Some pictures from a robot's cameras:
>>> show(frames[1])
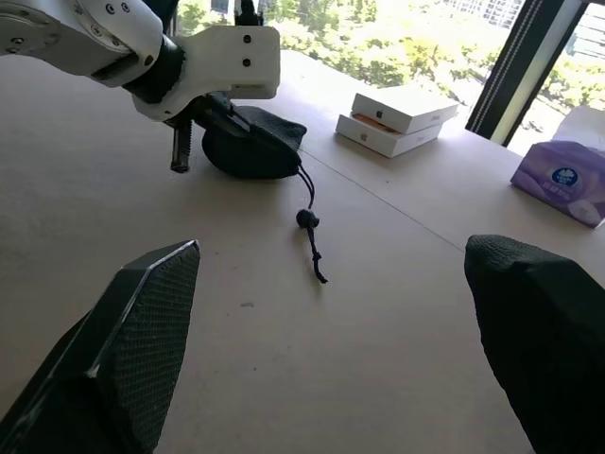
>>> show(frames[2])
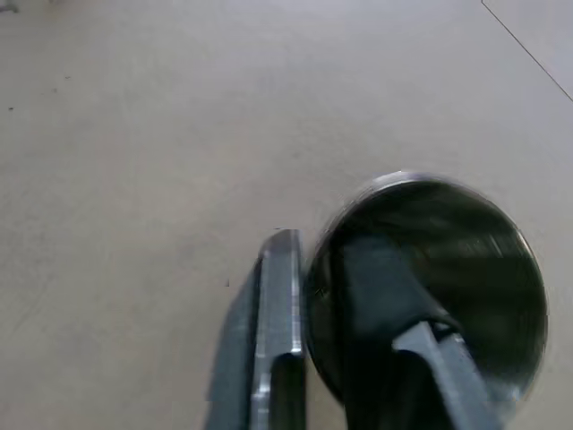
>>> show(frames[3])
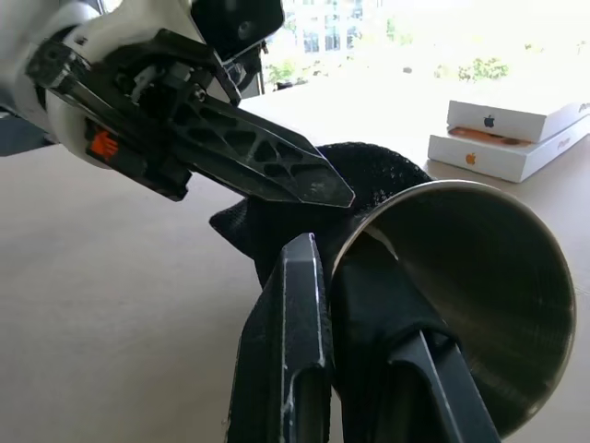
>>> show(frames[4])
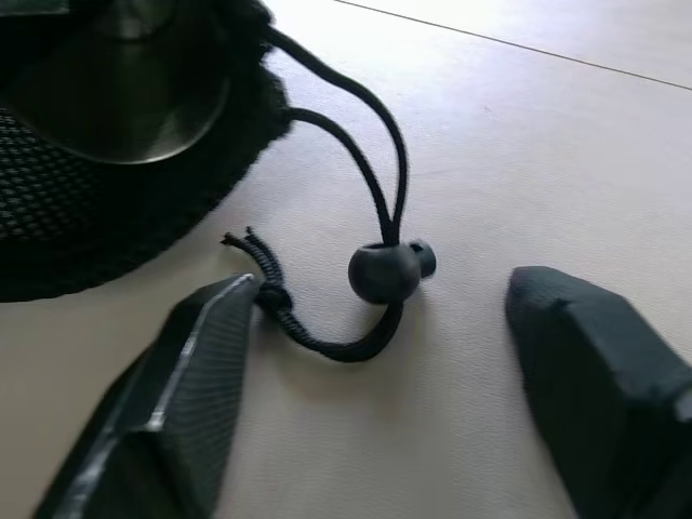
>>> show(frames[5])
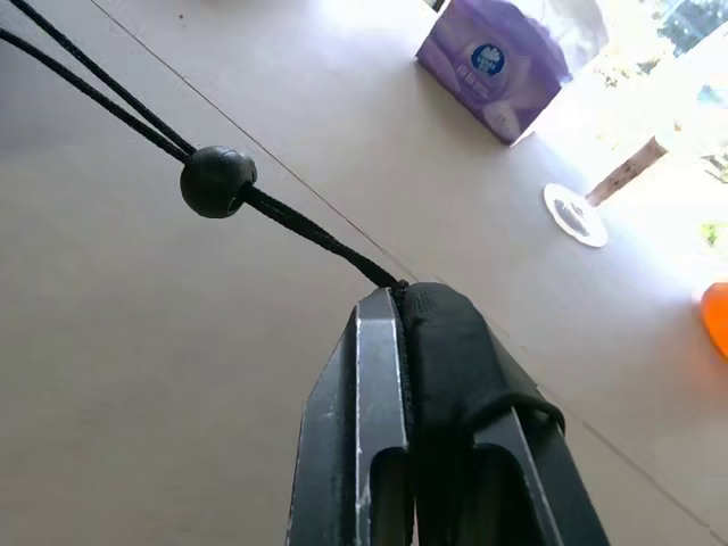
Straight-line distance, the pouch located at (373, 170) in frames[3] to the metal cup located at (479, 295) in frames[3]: 5.1 centimeters.
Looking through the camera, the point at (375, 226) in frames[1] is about 33.3 centimeters away.
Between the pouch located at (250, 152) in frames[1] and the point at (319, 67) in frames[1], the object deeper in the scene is the point at (319, 67) in frames[1].
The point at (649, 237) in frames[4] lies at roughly 11.2 centimeters from the camera.
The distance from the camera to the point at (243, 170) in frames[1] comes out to 33.9 centimeters.
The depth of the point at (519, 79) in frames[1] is 71.5 centimeters.
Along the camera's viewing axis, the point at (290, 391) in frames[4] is 9.3 centimeters out.
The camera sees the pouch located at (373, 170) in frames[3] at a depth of 11.9 centimeters.
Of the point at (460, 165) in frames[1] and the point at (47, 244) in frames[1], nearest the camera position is the point at (47, 244) in frames[1].
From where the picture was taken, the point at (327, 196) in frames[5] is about 21.1 centimeters away.
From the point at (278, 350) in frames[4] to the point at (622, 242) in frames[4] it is 9.4 centimeters.
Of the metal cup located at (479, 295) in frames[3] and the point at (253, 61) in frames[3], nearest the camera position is the metal cup located at (479, 295) in frames[3].
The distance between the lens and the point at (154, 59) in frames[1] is 24.0 centimeters.
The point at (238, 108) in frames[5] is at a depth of 21.6 centimeters.
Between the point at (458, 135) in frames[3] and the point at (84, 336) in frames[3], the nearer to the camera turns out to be the point at (84, 336) in frames[3].
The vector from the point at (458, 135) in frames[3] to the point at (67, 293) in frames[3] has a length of 33.1 centimeters.
